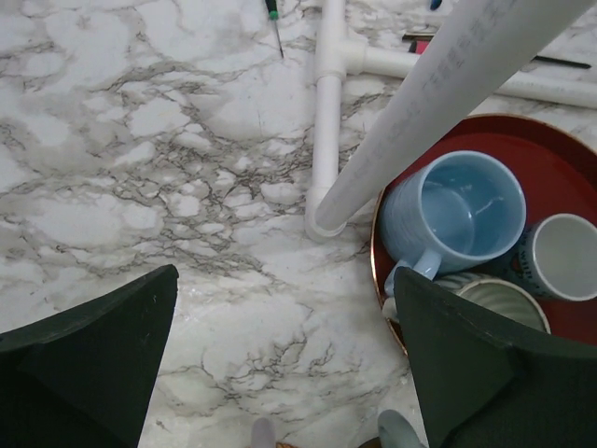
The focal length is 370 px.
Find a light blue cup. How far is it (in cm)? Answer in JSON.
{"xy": [457, 215], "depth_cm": 36.9}
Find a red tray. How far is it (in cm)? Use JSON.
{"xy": [554, 167], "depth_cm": 40.4}
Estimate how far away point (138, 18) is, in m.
0.389
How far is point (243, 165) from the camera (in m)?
0.367
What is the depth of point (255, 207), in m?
0.359
